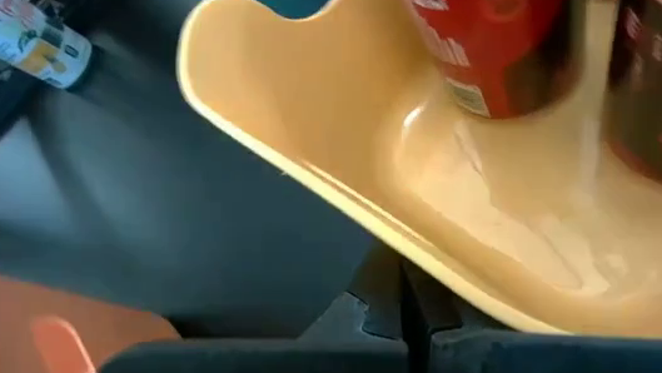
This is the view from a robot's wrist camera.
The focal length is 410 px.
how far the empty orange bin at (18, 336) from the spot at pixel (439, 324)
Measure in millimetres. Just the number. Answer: 175
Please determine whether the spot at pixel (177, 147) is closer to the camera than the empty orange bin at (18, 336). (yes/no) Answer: no
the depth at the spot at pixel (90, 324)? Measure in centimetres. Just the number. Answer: 19.7
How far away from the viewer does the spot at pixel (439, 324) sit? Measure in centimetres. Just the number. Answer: 6.3
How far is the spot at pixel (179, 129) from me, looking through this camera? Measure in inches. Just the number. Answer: 12.6
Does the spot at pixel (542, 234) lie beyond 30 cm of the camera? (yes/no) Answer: no
